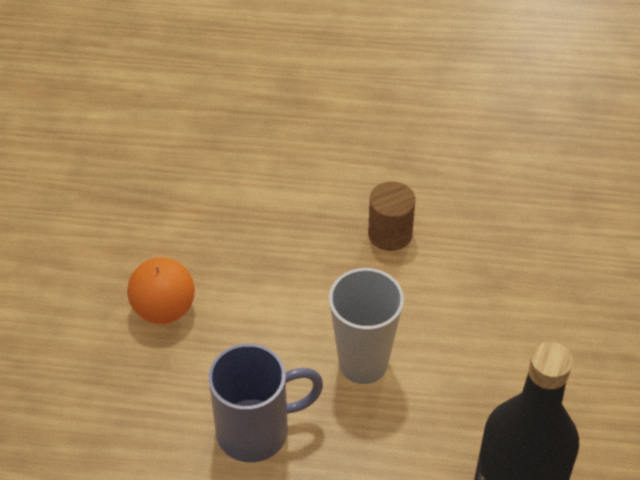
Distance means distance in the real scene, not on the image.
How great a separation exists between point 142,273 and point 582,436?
18.14 inches

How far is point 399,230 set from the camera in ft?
4.372

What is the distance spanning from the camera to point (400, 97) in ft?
4.928

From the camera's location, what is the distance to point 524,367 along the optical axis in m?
1.268

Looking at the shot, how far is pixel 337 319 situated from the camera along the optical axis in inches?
46.18

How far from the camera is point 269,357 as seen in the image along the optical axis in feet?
3.835

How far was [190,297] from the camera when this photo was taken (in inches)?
50.25

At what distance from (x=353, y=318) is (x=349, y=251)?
12.7 centimetres

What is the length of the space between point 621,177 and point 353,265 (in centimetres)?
32.8

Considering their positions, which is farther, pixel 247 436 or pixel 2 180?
pixel 2 180

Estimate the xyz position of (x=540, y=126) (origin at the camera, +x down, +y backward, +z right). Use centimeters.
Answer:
(-13.2, -147.2, 25.7)

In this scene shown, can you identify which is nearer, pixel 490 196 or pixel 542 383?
pixel 542 383

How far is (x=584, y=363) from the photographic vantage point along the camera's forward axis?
4.169ft

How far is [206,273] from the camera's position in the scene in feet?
4.401

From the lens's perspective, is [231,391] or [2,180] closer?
[231,391]

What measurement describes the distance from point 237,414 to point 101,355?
0.210 meters

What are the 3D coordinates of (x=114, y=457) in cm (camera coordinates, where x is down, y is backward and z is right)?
(20.8, -120.6, -19.6)
